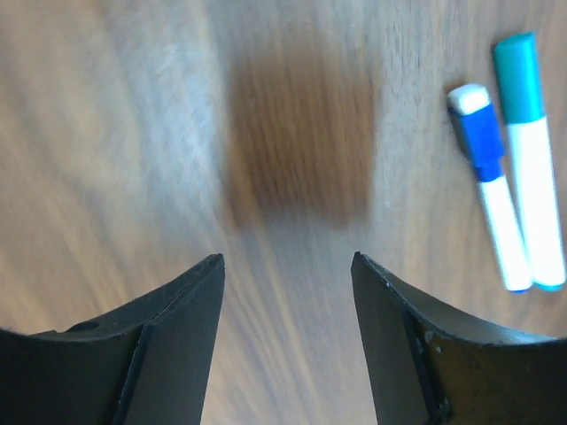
1. Can you tell how far the blue cap seen at (478,133) is from the camera?
A: 13cm
B: 4cm
C: 7cm
A: 13cm
2. What is the depth value of the surface at (501,253)?
A: 4cm
B: 8cm
C: 16cm
C: 16cm
3. If I'm looking through this camera, how far away is the teal cap seen at (518,75)?
A: 6cm
B: 12cm
C: 3cm
B: 12cm
4. Between the teal cap seen at (518,75) and the blue cap seen at (478,133), what's the distance?
A: 1cm
B: 2cm
C: 5cm
B: 2cm
5. How far back from the lens is the surface at (341,79)?
A: 19cm
B: 39cm
C: 27cm
D: 13cm
D: 13cm
6. Please compare the surface at (65,48) and the surface at (66,270) and say which is nearer to the camera.
A: the surface at (66,270)
B: the surface at (65,48)
B: the surface at (65,48)
